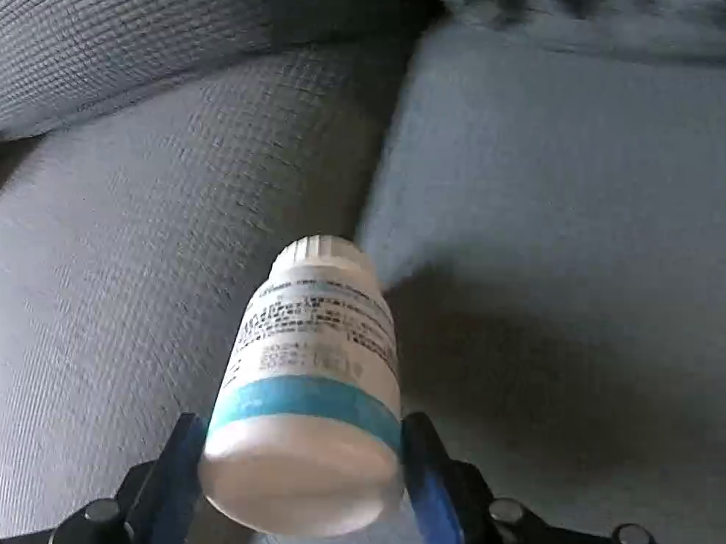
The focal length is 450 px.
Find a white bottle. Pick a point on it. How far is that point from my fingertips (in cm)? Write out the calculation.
Where the fingertips would meet: at (314, 435), depth ~ 12.9 cm
White bottle: at (304, 431), depth ~ 9.6 cm
Ahead = object depth - fingertip depth = 9.6 - 12.9 = -3.3 cm
Right of the fingertips ~ -0.2 cm
Down from the fingertips ~ -1.0 cm
Total distance = sqrt(ahead**2 + right**2 + down**2) = sqrt((-3.3)**2 + (-0.2)**2 + (-1.0)**2) = 3.5 cm
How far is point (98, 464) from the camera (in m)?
0.23
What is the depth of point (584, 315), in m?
0.14
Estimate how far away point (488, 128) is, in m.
0.17
